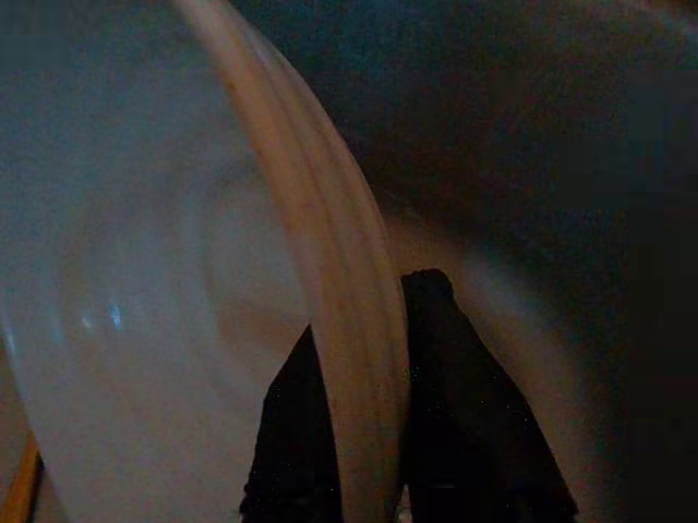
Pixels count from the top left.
Between the spot at pixel (353, 381) and the spot at pixel (169, 399), the one that lies farther from the camera is the spot at pixel (169, 399).
In camera coordinates, the spot at pixel (89, 321) has a depth of 17cm.
The estimated depth of the spot at pixel (156, 483) from the camera is 16cm.
